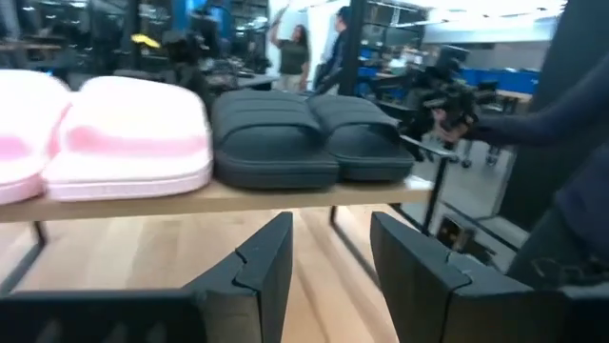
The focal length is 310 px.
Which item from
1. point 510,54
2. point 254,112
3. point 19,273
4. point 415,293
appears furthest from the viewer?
point 510,54

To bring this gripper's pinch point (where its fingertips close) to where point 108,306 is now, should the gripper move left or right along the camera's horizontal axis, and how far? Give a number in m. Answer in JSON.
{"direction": "left", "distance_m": 0.033}

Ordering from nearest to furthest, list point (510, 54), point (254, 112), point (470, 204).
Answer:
point (254, 112), point (470, 204), point (510, 54)

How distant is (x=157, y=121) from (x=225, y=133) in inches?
1.99

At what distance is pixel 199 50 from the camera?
0.556 m

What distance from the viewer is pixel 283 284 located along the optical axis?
0.085 metres

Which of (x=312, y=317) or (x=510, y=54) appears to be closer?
(x=312, y=317)

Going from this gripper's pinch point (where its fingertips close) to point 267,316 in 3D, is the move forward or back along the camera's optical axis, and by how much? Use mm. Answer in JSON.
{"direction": "back", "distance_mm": 42}

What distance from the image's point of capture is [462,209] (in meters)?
2.011

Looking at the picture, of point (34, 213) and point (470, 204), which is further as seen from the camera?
point (470, 204)

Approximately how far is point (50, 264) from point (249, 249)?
0.377 meters

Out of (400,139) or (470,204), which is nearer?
(400,139)

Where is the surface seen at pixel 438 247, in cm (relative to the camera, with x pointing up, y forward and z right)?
(-1.8, 7.7, 3.3)

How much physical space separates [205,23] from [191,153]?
1.453 ft

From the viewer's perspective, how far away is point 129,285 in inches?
12.43

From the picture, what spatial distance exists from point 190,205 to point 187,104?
87 mm

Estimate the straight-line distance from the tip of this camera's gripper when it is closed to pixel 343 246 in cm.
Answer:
32.4

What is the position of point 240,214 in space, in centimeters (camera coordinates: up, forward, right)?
(-6.1, 46.9, -10.2)

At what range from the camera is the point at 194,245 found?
38.8 centimetres

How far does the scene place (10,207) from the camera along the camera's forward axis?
18.8cm

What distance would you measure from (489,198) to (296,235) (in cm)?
219.6

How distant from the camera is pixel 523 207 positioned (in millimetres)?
1771

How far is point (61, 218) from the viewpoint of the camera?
0.204m

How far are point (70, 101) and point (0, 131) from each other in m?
0.062

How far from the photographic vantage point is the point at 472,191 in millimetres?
2297

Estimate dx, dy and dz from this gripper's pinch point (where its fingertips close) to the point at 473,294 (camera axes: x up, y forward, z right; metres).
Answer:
(-0.002, -0.055, 0.020)

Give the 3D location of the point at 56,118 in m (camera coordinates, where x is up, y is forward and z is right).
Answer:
(0.040, 0.218, -0.179)
